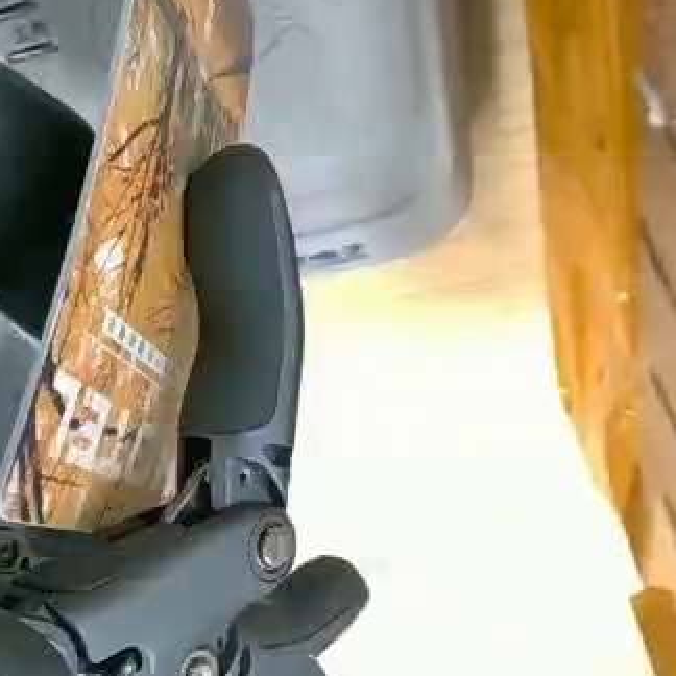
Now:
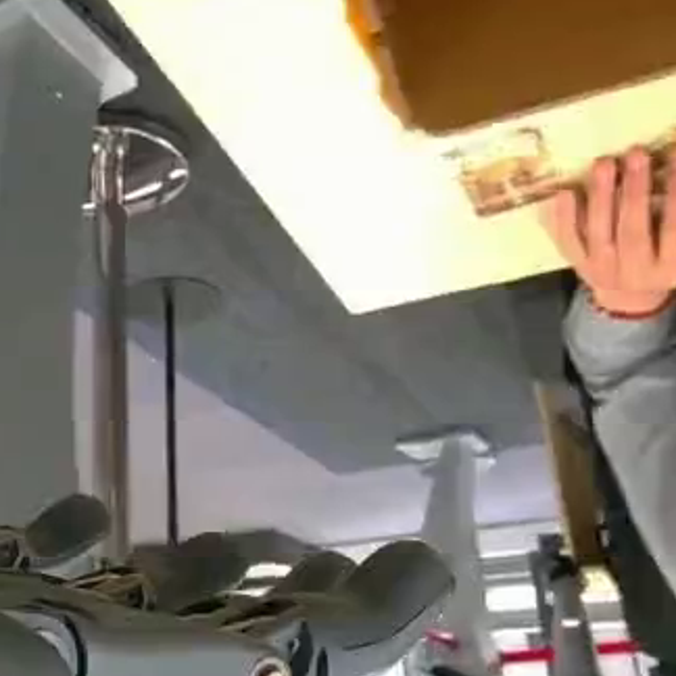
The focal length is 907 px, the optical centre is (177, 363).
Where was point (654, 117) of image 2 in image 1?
out of view
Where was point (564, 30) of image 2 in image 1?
out of view
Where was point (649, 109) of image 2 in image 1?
out of view
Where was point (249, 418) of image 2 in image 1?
out of view
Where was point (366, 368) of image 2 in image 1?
out of view
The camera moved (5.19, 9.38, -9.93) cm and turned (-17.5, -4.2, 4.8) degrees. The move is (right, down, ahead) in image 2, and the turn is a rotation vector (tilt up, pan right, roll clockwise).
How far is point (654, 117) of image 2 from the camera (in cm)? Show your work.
Same point in image 1: out of view, so can't triangulate
Depth: about 49.1 cm
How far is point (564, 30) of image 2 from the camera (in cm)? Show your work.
Same point in image 1: out of view, so can't triangulate
Depth: about 25.6 cm
